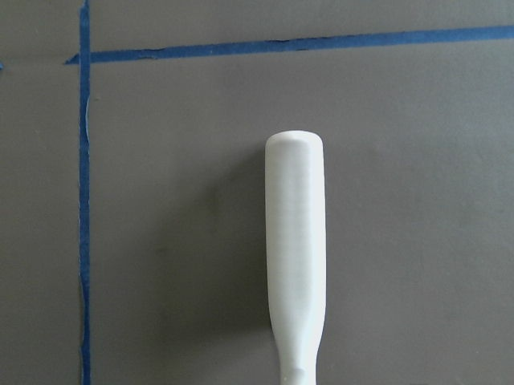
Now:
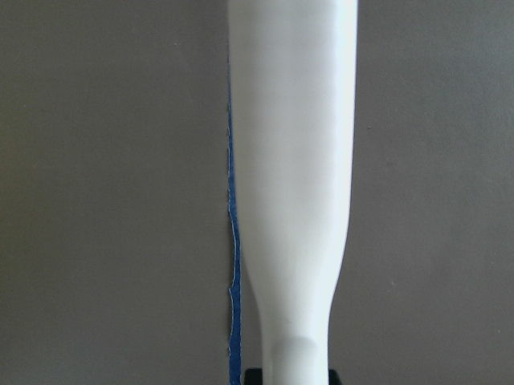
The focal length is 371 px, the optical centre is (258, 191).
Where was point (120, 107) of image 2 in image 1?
out of view
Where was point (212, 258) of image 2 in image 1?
[66, 319]
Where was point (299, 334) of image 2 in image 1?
moved
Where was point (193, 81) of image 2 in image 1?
[51, 162]
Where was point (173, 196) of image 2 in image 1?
[33, 262]
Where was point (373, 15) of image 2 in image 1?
[193, 109]
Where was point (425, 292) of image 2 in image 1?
[250, 346]
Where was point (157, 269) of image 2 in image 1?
[18, 330]
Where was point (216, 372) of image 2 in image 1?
out of view
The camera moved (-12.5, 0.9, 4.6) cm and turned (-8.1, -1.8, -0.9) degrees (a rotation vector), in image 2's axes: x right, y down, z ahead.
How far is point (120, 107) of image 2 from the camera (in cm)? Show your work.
In image 1: out of view, so can't triangulate
Estimated depth: about 29.9 cm
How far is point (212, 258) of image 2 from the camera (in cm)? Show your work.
In image 1: (66, 319)
Lens distortion: small
With the camera's turn undone = (66, 319) rotated by (8.1, 1.8, 0.9) degrees = (86, 258)
Disparity in x = 86 - 212 = -126 px
Pixels from centre = 86 - 258 = -172 px
Depth = (focal length * move right - pixels from centre * move ahead) / disparity = (371 * (-12.5) - (-172) * 4.6) / (-126) = (-4637.5 - (-791.2)) / (-126) = -3846.3 / (-126) = 30.5 cm
